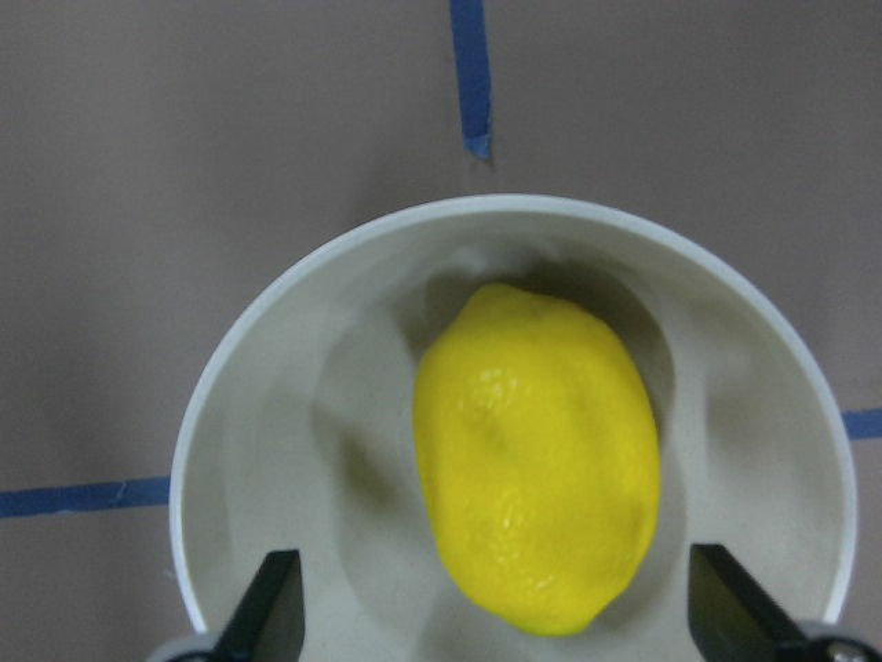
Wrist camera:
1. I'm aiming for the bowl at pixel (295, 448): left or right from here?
Looks like left.
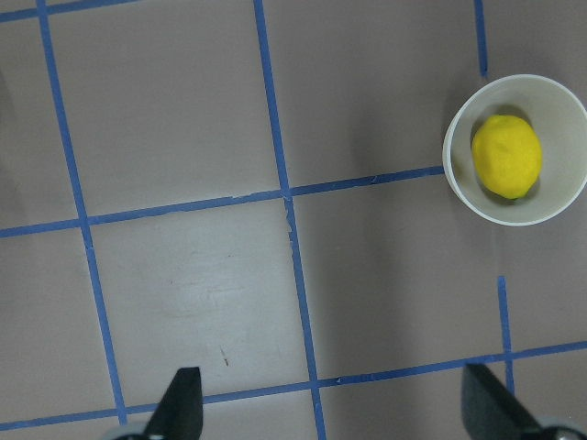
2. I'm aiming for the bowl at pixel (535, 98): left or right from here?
Looks like right.
